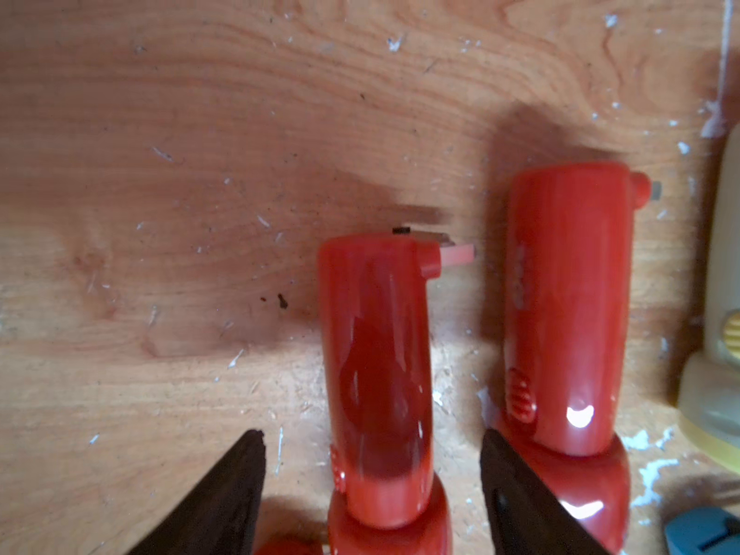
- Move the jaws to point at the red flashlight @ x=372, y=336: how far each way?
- It needs 1 mm right and 32 mm up.
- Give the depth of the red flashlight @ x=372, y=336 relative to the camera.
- 89 mm, roughly.
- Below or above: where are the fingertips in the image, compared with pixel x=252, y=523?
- The fingertips appear above pixel x=252, y=523 in the image.
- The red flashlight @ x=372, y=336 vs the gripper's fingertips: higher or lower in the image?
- In the image, the red flashlight @ x=372, y=336 appears higher than the gripper's fingertips.
